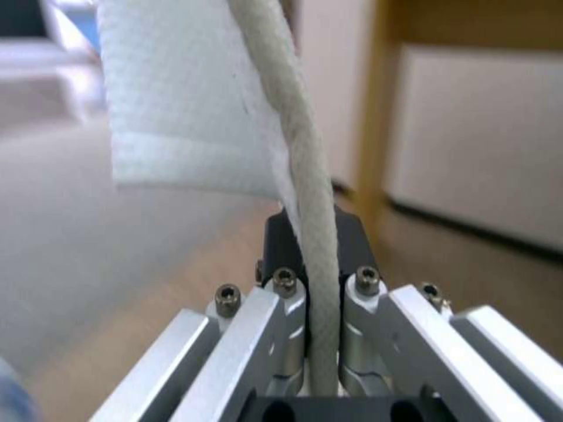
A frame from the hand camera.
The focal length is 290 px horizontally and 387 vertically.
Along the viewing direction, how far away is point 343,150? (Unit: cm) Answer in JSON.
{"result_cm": 139.9}
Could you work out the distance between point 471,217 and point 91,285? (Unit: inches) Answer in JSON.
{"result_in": 57.4}
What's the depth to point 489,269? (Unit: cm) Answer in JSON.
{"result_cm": 100.8}
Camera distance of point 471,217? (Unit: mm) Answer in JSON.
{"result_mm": 1164}
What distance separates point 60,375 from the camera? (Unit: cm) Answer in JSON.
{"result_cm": 69.3}
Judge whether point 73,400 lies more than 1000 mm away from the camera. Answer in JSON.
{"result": false}
